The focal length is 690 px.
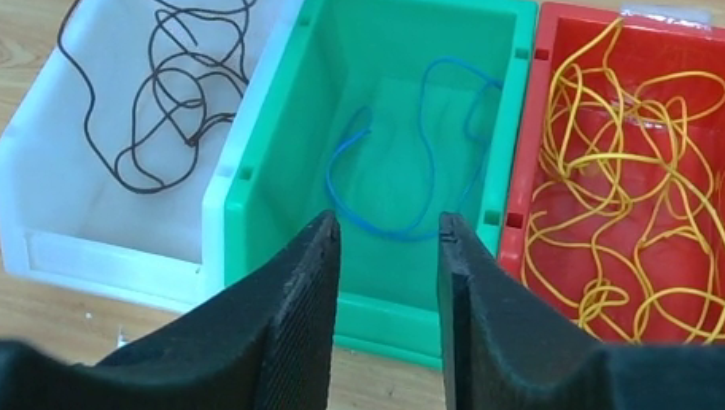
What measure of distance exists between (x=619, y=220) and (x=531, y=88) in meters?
0.095

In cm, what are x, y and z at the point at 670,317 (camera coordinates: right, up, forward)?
(13.9, -5.1, 30.4)

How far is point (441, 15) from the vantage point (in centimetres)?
34.9

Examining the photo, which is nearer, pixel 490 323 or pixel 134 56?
pixel 490 323

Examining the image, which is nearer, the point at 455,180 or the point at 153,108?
the point at 455,180

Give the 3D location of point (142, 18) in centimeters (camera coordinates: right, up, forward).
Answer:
(-12.6, 10.8, 39.7)

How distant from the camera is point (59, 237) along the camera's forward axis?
0.351 m

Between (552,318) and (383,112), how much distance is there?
0.326m

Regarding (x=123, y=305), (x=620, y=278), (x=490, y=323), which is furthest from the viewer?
(x=123, y=305)

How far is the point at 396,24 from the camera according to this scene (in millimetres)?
365

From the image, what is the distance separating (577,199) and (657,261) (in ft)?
0.167

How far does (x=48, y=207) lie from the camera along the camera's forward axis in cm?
36.7

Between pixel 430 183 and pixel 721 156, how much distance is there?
0.517 ft

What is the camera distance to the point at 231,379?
0.066m

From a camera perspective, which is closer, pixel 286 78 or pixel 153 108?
pixel 286 78

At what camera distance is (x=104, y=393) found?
4.5 centimetres

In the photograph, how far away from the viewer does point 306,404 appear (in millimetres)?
107

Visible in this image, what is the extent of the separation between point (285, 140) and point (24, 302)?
176 mm

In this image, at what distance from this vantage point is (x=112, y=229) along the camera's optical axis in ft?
1.294

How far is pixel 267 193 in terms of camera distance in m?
0.327

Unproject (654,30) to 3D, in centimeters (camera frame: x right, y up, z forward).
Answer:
(14.4, 8.6, 32.0)

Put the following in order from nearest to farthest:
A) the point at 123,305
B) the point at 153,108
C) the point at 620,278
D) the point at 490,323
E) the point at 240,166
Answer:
the point at 490,323
the point at 240,166
the point at 620,278
the point at 123,305
the point at 153,108

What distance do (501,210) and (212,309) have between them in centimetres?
21.1
